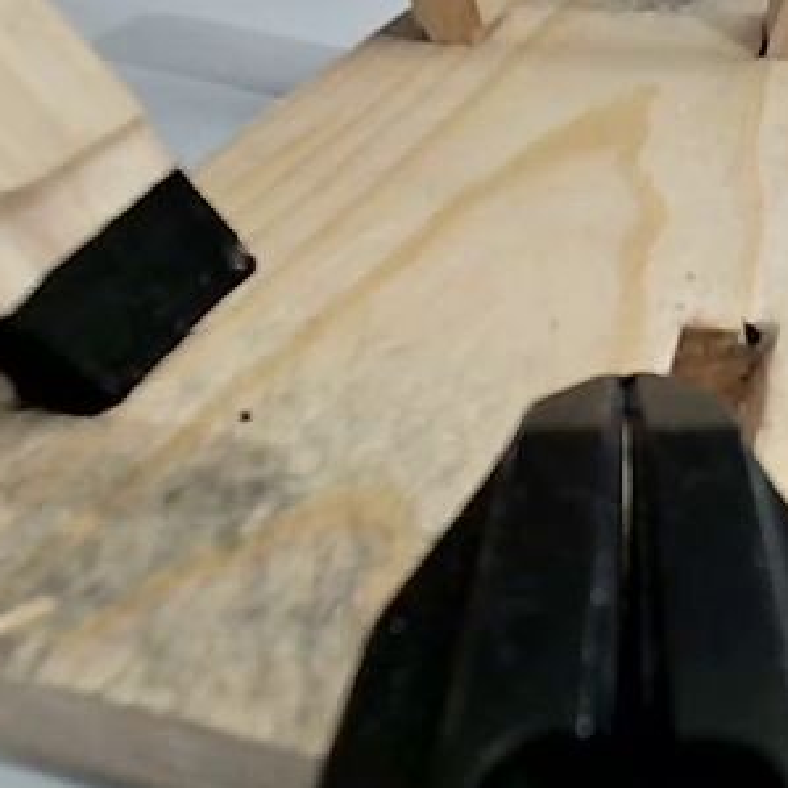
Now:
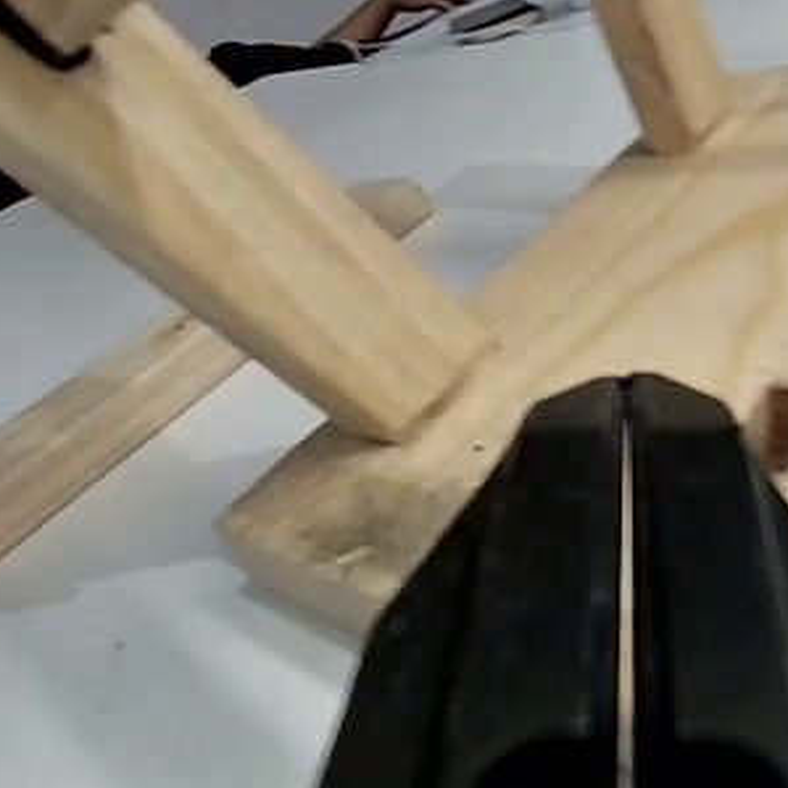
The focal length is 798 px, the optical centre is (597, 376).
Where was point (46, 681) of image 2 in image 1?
out of view
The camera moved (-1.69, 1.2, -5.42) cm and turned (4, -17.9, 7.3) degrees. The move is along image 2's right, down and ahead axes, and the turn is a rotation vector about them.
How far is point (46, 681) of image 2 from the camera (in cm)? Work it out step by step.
Match in image 1: out of view, so can't triangulate
Estimated depth ≈ 17.8 cm
